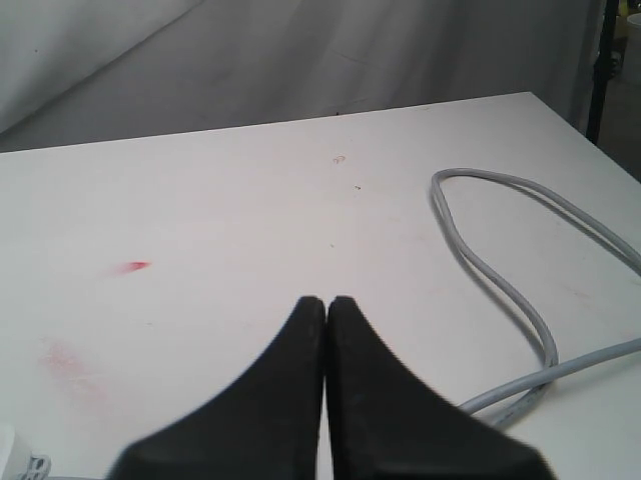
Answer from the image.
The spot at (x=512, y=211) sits 454 millimetres from the camera.
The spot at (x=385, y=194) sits 496 millimetres from the camera.
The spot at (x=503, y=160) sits 531 millimetres from the camera.
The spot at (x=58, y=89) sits 896 millimetres from the camera.
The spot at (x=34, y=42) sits 845 millimetres from the camera.
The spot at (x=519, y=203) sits 463 millimetres from the camera.
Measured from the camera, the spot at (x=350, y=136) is 615 millimetres away.
